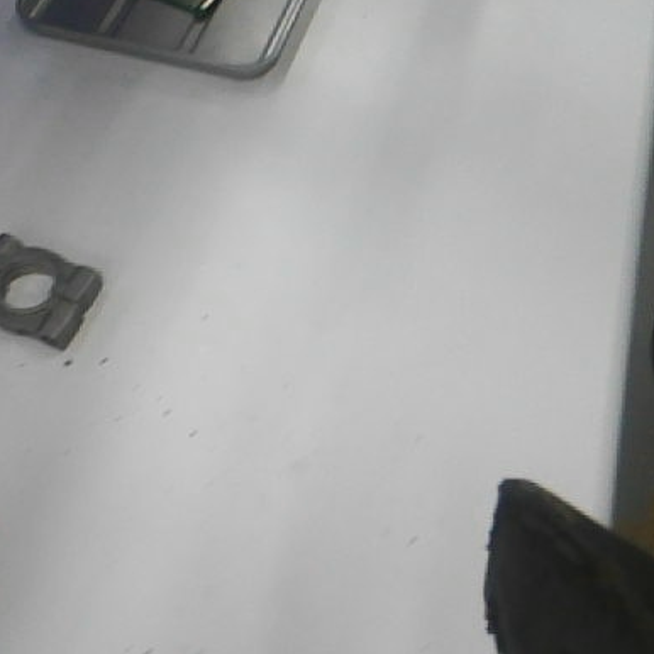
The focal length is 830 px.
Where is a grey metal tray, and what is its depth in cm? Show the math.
Location: (239, 41)
Endpoints: (29, 27), (292, 27)
Span in pixels = 292 - 29 = 263 px
Real span ≈ 13.9 cm
Depth = focal length * real span / span in pixels = 830 * 13.9 / 263 = 43.9 cm
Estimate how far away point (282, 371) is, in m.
0.337
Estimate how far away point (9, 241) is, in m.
0.365
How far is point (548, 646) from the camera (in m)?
0.094
